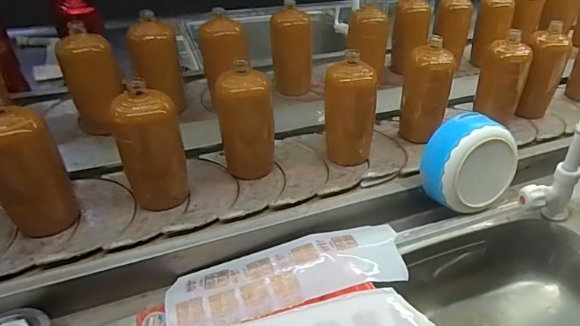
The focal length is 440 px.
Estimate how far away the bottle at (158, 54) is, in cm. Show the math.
Endpoints: (141, 10), (180, 112)
Physical size ≈ 20.8 cm
Size in pixels = √((180 - 141)² + (112 - 10)²) = 109 px
Depth = focal length · physical size / size in pixels = 440 · 20.8 / 109 = 84.0 cm
